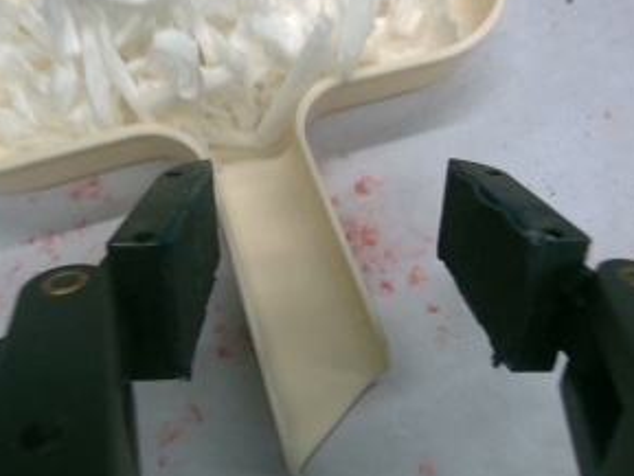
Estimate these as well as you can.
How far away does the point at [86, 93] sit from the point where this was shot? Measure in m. 0.116 metres
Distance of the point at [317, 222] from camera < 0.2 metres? Yep
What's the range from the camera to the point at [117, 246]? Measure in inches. 2.8 inches
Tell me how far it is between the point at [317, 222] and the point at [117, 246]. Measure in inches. 2.6 inches
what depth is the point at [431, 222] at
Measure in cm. 13.3 centimetres
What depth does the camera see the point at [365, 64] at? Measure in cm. 12.4 centimetres
